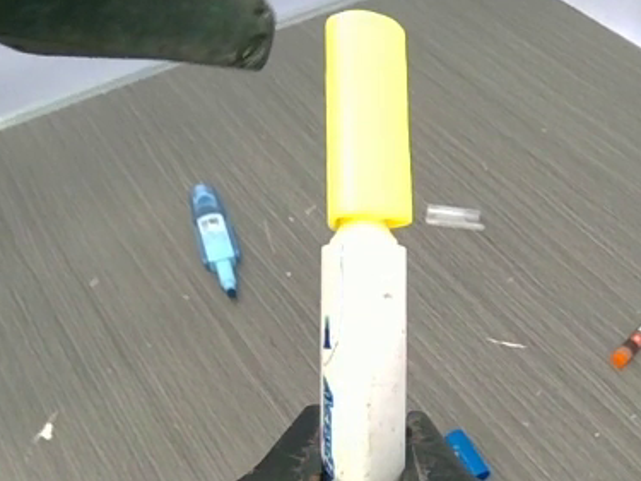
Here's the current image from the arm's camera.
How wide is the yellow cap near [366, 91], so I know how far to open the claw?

approximately 1.2 centimetres

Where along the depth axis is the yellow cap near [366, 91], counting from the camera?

approximately 10.5 centimetres

